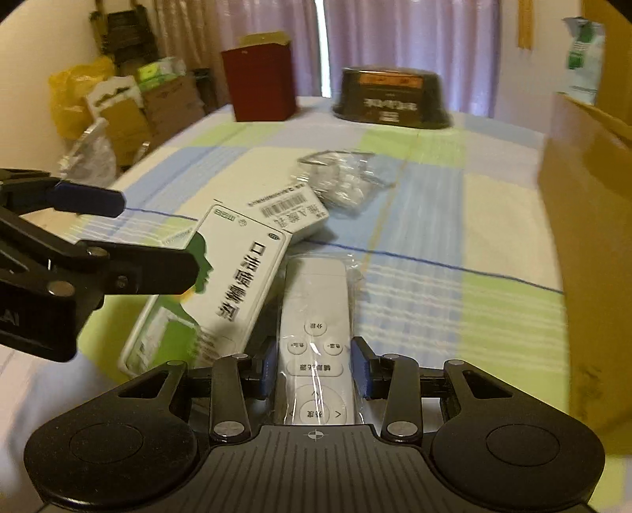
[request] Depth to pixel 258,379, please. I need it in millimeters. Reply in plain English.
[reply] Seen from the camera, pixel 258,379 lies at a depth of 94 millimeters.
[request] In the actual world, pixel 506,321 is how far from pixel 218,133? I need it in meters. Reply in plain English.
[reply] The estimated distance from pixel 218,133 to pixel 506,321 is 0.491 meters.
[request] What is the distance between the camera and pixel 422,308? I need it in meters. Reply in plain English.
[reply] Measured from the camera, pixel 422,308 is 0.183 meters away.
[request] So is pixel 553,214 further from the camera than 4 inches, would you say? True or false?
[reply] True.
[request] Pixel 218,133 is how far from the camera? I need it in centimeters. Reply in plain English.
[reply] The range from the camera to pixel 218,133 is 45.0 centimeters.
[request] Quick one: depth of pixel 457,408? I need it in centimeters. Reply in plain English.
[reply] The camera sees pixel 457,408 at a depth of 6.3 centimeters.
